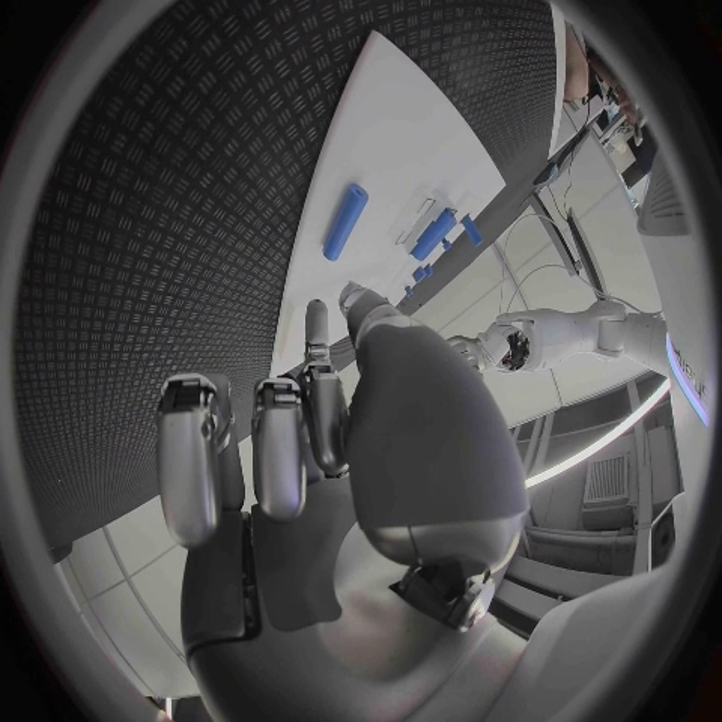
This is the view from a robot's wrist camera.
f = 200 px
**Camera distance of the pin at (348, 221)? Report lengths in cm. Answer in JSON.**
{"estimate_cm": 11.8}

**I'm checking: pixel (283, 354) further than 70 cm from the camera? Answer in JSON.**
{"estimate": false}

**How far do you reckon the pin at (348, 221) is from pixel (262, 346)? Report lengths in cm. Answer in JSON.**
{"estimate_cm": 16.3}

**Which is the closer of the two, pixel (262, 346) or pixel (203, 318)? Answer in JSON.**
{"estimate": "pixel (203, 318)"}

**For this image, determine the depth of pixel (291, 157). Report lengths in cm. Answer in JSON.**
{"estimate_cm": 7.8}

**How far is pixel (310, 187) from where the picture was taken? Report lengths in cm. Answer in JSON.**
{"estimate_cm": 9.7}

